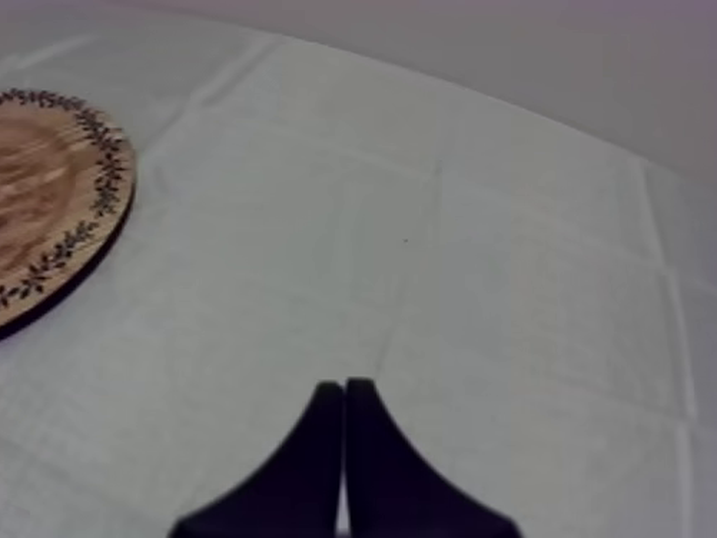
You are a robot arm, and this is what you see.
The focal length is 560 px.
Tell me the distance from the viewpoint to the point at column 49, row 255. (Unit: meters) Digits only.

0.311

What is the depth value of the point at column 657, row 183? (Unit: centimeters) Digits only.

55.7

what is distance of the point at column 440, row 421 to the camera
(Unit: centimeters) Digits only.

30.3

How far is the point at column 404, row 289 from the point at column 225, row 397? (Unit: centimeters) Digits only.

14.2

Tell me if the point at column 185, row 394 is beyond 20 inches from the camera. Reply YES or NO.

NO

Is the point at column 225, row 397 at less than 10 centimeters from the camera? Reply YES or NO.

NO

